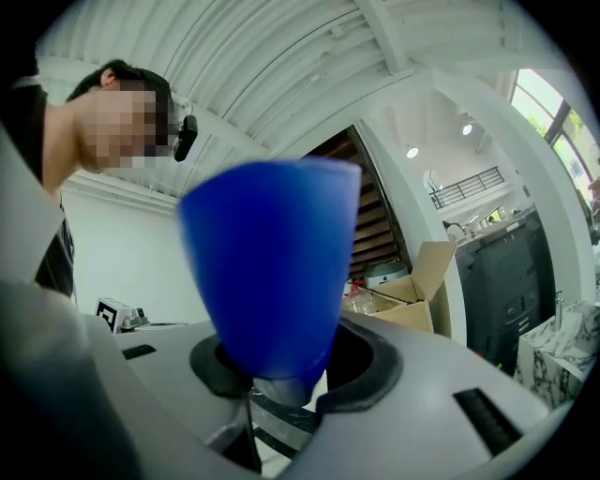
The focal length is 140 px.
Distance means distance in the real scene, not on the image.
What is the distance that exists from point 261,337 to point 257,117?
5.767 feet

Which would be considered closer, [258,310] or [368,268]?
[258,310]

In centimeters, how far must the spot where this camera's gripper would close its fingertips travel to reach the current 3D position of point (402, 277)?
118.9

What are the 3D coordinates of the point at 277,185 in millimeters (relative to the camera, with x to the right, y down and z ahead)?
(-8, -19, 47)

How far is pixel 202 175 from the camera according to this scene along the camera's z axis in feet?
5.553

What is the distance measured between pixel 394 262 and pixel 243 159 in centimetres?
226.9

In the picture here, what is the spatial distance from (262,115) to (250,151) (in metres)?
0.399

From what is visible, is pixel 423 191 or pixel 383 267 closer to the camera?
pixel 423 191

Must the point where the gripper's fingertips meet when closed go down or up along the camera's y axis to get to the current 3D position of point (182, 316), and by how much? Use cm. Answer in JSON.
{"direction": "down", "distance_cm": 110.5}

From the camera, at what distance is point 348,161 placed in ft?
5.226

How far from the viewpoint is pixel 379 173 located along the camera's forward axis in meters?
1.820

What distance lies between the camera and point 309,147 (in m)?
1.380

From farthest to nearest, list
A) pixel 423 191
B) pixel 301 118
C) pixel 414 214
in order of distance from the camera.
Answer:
pixel 301 118
pixel 414 214
pixel 423 191

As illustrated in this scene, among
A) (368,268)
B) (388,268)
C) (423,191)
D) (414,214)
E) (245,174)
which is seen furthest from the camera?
(368,268)

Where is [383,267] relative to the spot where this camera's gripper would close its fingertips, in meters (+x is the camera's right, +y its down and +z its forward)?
(0.977, 0.280, 1.356)

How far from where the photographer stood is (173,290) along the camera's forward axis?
5.381 ft

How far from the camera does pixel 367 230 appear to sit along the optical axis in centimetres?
217.2

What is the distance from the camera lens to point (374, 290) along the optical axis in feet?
3.140

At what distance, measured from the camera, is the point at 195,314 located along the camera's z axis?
174.9 centimetres

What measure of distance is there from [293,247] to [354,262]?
9.292 feet

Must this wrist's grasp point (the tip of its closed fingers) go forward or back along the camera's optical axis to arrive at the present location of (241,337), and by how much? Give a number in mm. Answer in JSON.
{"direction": "back", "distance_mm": 53}

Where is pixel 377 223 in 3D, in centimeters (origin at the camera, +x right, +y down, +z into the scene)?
(124.6, -24.0, 208.2)

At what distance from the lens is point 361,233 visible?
223.5 cm

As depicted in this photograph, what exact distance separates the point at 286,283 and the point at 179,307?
8.444 feet

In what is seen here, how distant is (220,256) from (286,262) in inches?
0.99

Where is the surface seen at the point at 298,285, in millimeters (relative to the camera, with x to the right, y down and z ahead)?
(0, 17, 51)
